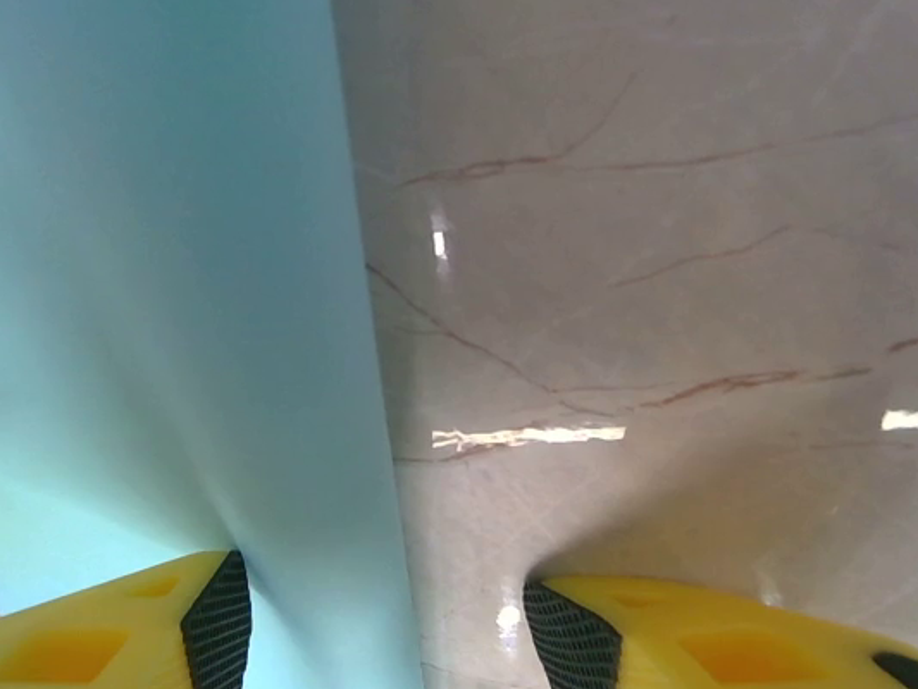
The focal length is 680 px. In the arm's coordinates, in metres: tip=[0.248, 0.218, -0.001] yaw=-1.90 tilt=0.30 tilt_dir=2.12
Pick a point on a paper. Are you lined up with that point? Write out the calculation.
Paper: pixel (107, 224)
Where the gripper would land: (402, 584)
Offset right in the picture ≈ -0.026 m
Offset up in the picture ≈ 0.055 m
Picture right, in the arm's axes = (cos(yaw), sin(yaw)) = (cos(-1.90), sin(-1.90)) = (-0.323, -0.946)
Picture up, in the arm's axes = (-sin(yaw), cos(yaw)) = (0.946, -0.323)
Move = offset right × picture right + offset up × picture up = -0.026 × (-0.323, -0.946) + 0.055 × (0.946, -0.323) = (0.060, 0.007) m
Target = tip + move = (0.248, 0.218) + (0.060, 0.007) = (0.308, 0.225) m
Distance to move = √(0.060² + 0.007²) = 0.060 m
Lined up (within 0.02 m)? 0.060 ≥ 0.02, so no
